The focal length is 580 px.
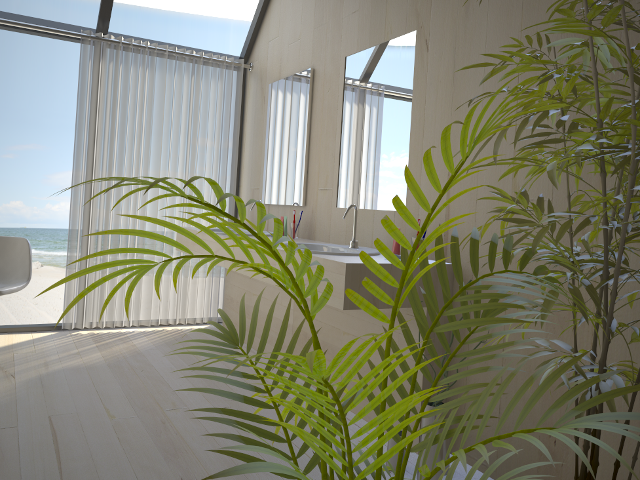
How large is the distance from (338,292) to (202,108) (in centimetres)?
268

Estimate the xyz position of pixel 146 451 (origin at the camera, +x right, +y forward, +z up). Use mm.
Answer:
(-667, 2289, -809)

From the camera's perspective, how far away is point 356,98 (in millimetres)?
3149

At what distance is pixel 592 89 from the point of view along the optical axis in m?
1.39

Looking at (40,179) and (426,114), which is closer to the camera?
(426,114)

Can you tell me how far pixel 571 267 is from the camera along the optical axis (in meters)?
1.22

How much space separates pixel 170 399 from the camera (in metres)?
2.88

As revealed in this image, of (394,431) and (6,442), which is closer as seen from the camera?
(394,431)

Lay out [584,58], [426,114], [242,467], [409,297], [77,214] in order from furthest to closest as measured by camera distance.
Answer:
[77,214] → [426,114] → [584,58] → [409,297] → [242,467]

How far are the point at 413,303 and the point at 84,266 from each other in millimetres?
3610

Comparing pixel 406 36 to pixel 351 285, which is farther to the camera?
pixel 406 36

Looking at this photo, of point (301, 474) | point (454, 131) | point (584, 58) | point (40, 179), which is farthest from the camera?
point (40, 179)

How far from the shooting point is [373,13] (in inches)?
119

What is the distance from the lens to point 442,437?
0.89m

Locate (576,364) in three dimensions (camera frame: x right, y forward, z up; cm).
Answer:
(50, 114, -24)

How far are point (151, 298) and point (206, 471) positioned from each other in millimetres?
2323

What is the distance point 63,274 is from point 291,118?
11.4 m

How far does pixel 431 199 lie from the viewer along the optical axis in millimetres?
2571

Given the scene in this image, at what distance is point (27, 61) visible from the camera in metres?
12.9

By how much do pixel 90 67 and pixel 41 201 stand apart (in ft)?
34.0

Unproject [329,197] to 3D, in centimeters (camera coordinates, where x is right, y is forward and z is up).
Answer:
(5, 338, 25)

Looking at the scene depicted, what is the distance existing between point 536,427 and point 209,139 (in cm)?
398

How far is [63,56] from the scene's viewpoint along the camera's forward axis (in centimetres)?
1316
